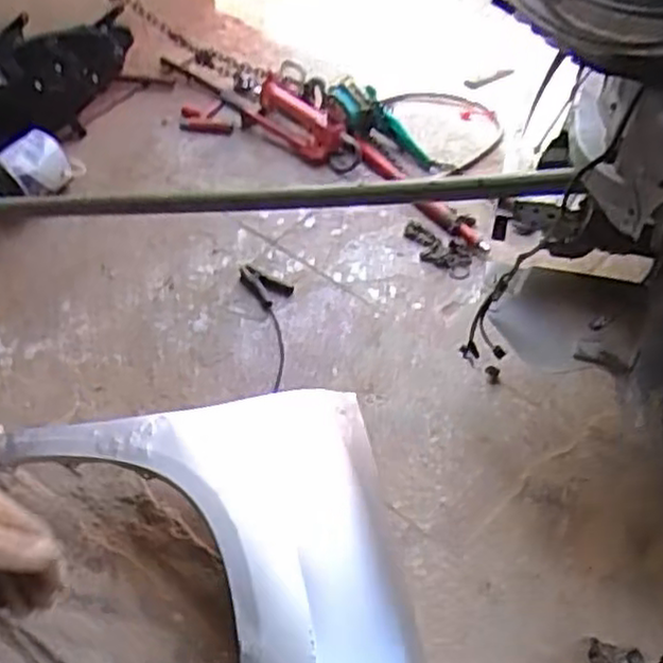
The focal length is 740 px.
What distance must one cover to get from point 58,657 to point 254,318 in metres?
0.884

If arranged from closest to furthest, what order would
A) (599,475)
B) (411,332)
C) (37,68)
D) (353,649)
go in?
(353,649) → (599,475) → (411,332) → (37,68)

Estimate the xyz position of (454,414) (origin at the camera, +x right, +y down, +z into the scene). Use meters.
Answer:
(0.277, 0.193, 1.658)

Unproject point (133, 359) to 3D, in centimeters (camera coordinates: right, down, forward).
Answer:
(-46.6, 7.4, 175.6)

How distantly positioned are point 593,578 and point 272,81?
1661 mm

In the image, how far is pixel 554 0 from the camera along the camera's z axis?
3.562 feet

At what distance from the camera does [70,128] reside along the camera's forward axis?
2.273 m

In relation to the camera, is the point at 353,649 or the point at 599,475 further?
the point at 599,475

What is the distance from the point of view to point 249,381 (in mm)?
1731

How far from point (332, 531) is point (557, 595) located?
1.479ft

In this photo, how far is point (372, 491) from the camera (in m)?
1.481

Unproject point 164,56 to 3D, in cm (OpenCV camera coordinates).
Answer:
(-52.7, -84.6, 252.4)

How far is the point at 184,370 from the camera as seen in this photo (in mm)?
1760

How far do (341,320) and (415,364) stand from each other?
0.226 meters

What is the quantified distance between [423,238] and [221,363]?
24.42 inches

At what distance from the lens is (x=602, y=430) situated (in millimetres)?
1588

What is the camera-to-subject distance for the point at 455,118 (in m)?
2.334

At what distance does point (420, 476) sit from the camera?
154.8cm

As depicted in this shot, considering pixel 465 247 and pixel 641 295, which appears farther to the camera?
pixel 465 247

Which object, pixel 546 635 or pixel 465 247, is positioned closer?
pixel 546 635

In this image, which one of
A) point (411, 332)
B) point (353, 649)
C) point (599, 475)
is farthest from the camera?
point (411, 332)

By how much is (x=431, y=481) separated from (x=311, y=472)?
0.256m

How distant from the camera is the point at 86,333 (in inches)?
72.32
